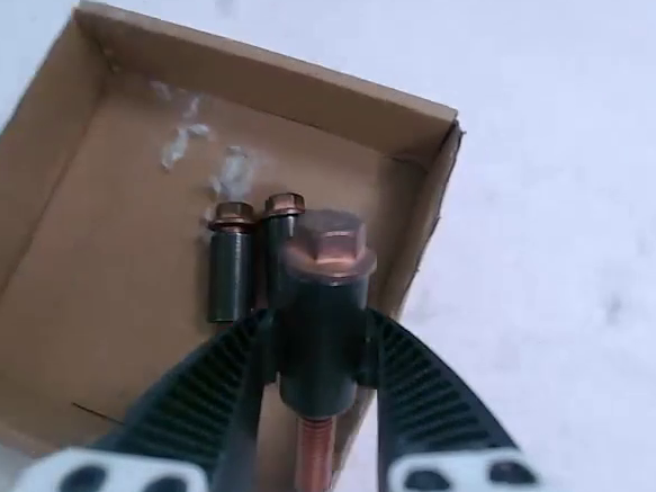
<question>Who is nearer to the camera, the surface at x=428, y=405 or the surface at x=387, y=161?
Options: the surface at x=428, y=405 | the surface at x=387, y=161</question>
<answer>the surface at x=428, y=405</answer>
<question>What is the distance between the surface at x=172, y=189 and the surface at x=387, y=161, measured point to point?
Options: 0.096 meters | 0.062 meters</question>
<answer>0.096 meters</answer>
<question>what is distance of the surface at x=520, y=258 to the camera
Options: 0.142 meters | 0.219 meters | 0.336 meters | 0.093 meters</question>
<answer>0.219 meters</answer>
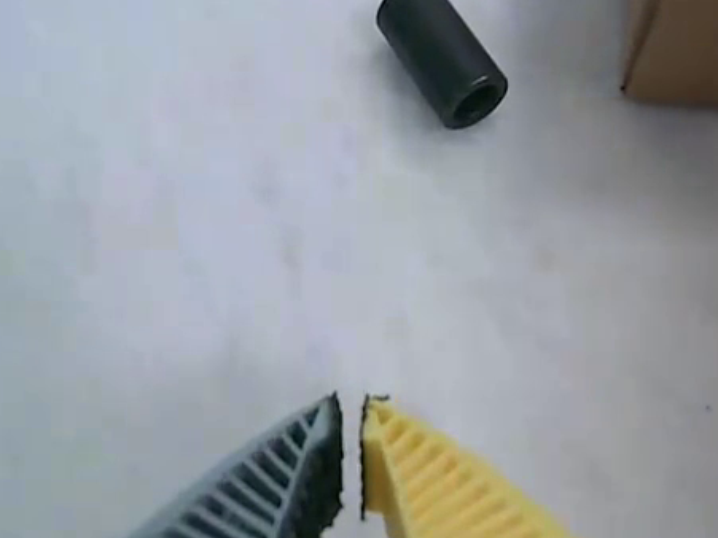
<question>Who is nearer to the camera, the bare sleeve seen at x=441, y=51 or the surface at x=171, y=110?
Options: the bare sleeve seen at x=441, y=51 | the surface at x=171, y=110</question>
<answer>the bare sleeve seen at x=441, y=51</answer>
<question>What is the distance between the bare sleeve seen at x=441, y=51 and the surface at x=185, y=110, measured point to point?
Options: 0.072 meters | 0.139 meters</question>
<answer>0.072 meters</answer>
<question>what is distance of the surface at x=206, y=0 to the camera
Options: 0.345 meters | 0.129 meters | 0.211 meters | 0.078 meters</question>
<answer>0.211 meters</answer>
